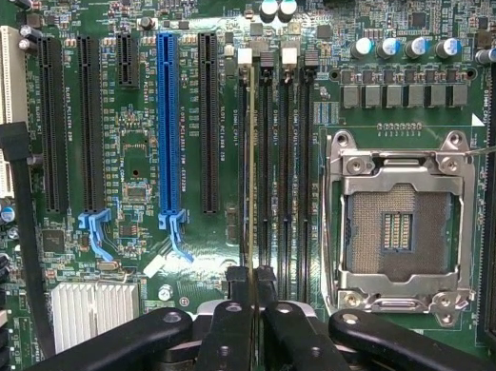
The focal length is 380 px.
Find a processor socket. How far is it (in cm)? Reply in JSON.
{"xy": [397, 206], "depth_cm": 18.9}
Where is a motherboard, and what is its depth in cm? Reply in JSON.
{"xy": [168, 107], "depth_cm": 18.8}
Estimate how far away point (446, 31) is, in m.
0.182
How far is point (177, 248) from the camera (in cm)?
18.4
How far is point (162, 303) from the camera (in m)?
0.203
